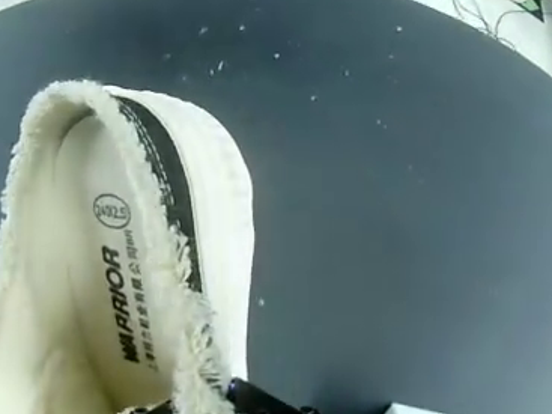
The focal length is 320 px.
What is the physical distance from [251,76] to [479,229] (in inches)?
8.77

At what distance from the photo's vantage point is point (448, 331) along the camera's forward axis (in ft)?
0.82

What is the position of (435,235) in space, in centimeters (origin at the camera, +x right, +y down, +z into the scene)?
(13.3, 1.8, 24.0)

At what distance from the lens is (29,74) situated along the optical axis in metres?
0.25

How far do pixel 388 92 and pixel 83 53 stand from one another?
27.0cm

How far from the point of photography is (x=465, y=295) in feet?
0.80

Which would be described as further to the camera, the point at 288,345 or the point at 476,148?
the point at 288,345

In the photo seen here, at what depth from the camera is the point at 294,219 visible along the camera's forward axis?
249mm

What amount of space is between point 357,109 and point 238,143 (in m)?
0.10

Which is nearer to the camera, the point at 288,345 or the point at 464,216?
the point at 464,216

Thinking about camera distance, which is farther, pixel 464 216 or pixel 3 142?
pixel 3 142

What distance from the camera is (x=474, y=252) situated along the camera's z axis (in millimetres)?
238

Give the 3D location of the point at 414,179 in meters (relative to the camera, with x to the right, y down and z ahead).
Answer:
(0.110, -0.025, 0.236)

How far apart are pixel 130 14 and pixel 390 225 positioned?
0.948ft

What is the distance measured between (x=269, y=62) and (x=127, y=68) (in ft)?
0.40

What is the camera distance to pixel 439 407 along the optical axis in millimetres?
263

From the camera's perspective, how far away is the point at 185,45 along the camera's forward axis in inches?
9.20

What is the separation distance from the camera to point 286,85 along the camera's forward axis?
0.23 meters

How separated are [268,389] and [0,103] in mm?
443

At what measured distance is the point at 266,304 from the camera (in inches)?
10.34

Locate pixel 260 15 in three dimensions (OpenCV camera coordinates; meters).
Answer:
(-0.005, -0.157, 0.226)
